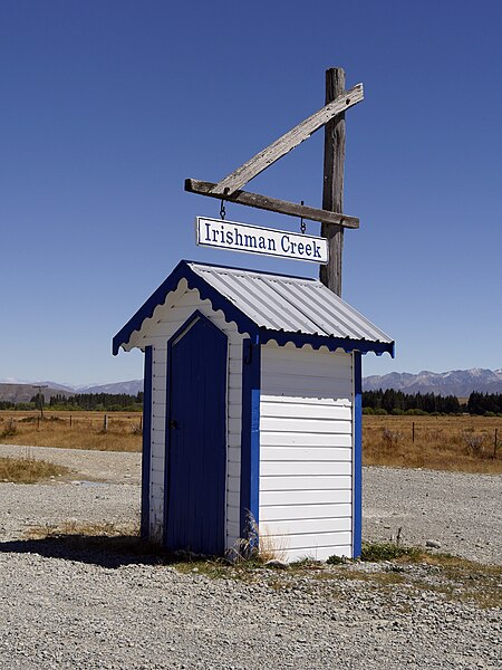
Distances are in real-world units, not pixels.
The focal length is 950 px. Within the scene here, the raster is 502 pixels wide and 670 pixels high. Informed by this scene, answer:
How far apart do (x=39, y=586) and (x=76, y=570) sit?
3.33ft

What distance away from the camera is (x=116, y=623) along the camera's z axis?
711 centimetres

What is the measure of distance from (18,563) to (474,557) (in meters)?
5.59

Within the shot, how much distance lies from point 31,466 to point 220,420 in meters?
15.1

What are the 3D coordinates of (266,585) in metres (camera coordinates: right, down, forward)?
(0.14, 2.30, 8.70)

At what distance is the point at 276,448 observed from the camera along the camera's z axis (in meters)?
10.2

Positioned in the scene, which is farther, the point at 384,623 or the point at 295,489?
the point at 295,489

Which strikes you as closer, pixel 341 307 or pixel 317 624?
pixel 317 624

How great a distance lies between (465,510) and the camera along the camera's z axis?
17.7 m

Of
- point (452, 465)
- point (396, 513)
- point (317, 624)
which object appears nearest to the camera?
point (317, 624)

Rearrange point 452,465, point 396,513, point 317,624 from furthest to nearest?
point 452,465, point 396,513, point 317,624

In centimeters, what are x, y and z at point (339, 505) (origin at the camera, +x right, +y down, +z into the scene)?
(101, 193, 1075)

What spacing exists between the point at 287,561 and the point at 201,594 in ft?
6.59

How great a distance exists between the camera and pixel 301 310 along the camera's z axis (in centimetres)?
1106

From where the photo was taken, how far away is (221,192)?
11.1 m

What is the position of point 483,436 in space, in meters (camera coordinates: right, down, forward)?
(11.00, 4.78, 44.81)

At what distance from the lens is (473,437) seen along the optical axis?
41656 mm

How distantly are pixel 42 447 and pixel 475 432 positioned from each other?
2742 cm

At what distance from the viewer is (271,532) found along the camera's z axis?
10.1 m

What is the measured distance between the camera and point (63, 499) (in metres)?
18.4

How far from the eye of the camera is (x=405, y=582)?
9.07 m

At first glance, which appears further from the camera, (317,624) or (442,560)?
(442,560)

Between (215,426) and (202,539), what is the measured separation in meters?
1.29
